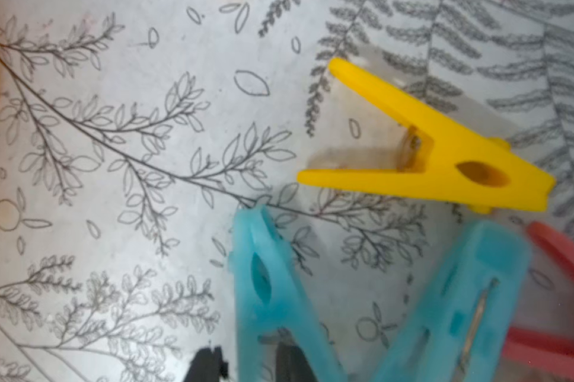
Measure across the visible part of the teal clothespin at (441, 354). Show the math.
Actual size ≈ 2.3 cm
Edges: (395, 339), (493, 372)
Size in the image = √((493 - 395)² + (372 - 339)²) = 103 px
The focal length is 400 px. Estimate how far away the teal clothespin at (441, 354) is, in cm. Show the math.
Depth = focal length · actual size / size in the image = 400 · 2.3 / 103 = 8.9 cm
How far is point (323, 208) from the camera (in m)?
0.106
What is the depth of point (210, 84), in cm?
10.9
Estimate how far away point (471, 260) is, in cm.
9.0
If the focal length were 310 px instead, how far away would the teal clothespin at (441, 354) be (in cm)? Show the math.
Depth = focal length · actual size / size in the image = 310 · 2.3 / 103 = 6.9 cm
